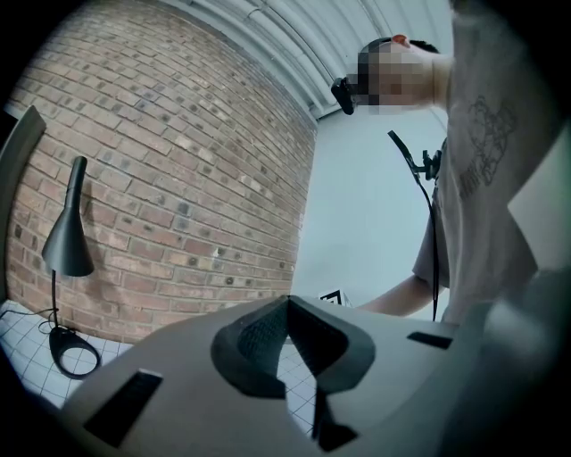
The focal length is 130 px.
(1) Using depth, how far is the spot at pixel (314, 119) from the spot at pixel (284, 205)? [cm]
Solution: Around 116.5 cm, point to point.
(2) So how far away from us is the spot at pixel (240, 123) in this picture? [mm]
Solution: Close to 577 mm.
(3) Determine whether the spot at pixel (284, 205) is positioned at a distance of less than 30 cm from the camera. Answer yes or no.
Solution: no
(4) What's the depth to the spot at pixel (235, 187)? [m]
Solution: I'd say 0.579 m.
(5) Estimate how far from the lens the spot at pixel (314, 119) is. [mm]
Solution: Approximately 1208 mm.
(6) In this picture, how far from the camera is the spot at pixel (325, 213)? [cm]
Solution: Depth: 87.5 cm.
